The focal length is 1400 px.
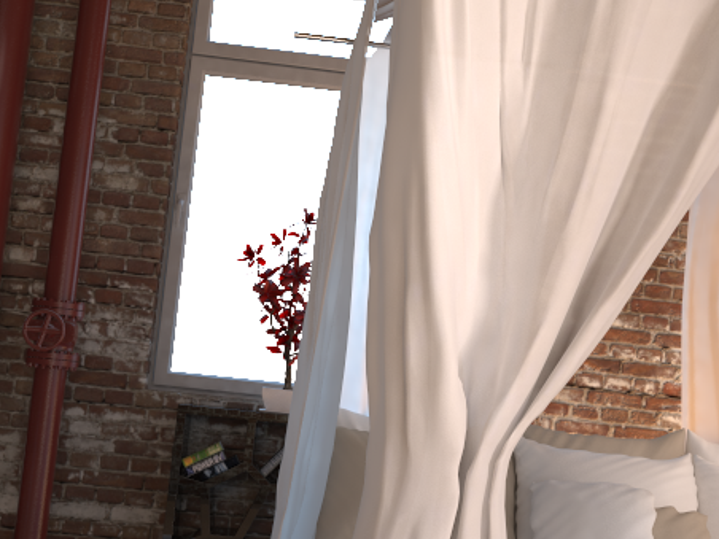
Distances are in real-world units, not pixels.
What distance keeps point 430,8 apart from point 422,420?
657 mm

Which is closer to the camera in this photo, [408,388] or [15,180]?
[408,388]

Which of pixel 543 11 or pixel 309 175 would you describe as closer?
pixel 543 11

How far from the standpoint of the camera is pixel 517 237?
2.33 meters

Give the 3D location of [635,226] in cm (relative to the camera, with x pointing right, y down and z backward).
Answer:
(47, -7, -235)

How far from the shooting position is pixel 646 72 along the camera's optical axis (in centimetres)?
230

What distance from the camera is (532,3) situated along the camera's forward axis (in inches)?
92.3

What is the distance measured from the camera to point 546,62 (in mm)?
2343

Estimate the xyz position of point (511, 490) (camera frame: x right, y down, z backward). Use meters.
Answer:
(0.47, 0.67, -4.24)

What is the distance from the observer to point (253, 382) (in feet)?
19.0

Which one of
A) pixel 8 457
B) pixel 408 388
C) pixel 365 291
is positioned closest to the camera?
pixel 408 388

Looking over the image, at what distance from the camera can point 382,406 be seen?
232cm

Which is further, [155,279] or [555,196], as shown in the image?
[155,279]

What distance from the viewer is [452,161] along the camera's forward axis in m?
2.24

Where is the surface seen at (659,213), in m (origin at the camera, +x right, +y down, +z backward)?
(0.49, -0.09, -2.27)

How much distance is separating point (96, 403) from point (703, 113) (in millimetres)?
3857

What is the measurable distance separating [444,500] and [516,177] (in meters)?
0.55

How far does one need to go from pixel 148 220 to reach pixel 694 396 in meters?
2.39

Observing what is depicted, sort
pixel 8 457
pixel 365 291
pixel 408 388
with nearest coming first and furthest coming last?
pixel 408 388
pixel 365 291
pixel 8 457

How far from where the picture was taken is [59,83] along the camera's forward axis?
579 cm

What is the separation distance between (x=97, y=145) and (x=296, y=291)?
3.48 ft

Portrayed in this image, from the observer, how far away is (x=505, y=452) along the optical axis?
224 centimetres

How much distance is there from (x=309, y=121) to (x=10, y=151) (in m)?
1.22
